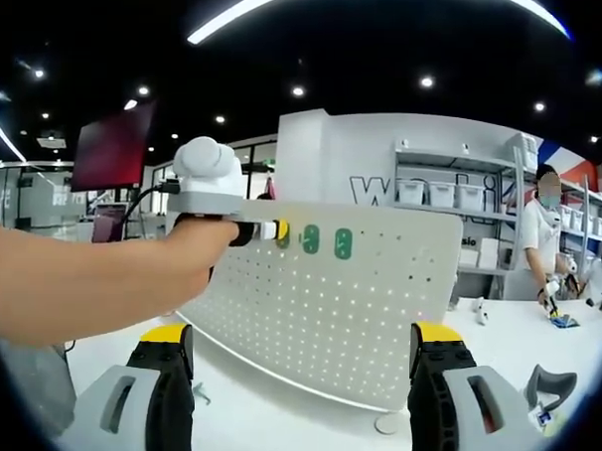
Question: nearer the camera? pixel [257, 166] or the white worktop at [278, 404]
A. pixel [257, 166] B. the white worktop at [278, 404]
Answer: B

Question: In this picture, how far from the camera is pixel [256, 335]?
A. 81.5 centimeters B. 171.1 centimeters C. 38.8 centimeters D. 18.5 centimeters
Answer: C

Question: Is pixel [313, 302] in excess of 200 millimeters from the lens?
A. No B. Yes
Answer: B

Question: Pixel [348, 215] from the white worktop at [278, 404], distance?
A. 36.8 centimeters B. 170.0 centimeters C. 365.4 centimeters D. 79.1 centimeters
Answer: A

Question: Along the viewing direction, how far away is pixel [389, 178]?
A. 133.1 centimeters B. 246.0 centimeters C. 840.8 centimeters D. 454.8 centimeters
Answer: B

